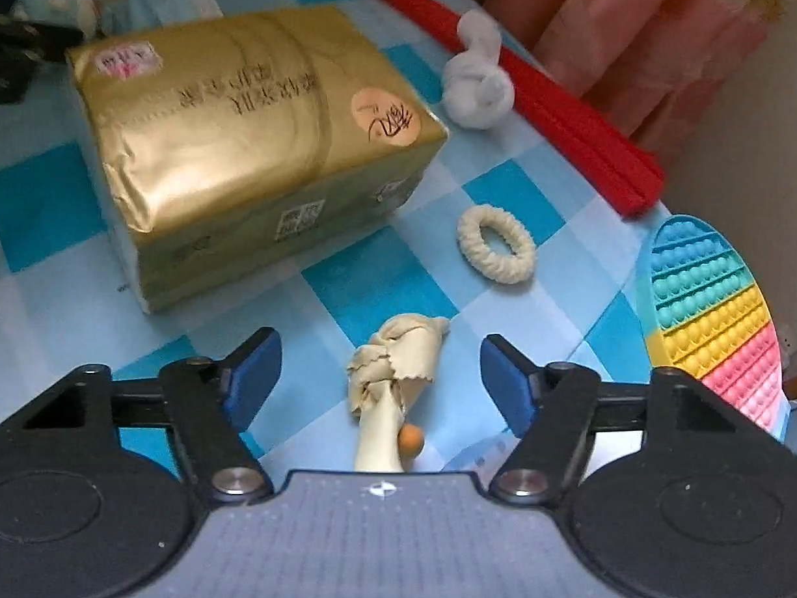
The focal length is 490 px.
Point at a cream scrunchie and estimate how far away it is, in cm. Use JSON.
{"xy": [497, 244], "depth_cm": 26.0}
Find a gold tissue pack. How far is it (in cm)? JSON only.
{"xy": [261, 133], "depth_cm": 16.0}
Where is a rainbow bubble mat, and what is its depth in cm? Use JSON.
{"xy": [717, 303], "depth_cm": 30.6}
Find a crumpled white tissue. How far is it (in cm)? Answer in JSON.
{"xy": [476, 88], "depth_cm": 28.6}
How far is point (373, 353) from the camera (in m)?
0.18
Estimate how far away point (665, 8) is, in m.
0.41
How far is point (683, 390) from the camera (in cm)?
7.7
